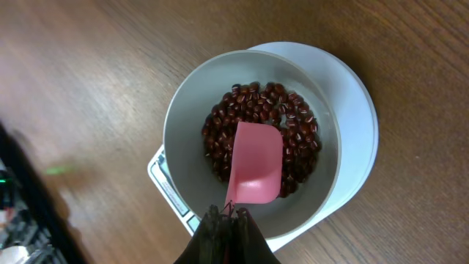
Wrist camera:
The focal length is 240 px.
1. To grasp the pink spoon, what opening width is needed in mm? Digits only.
24
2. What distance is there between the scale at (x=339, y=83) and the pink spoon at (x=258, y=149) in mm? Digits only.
91
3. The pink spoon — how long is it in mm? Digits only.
38
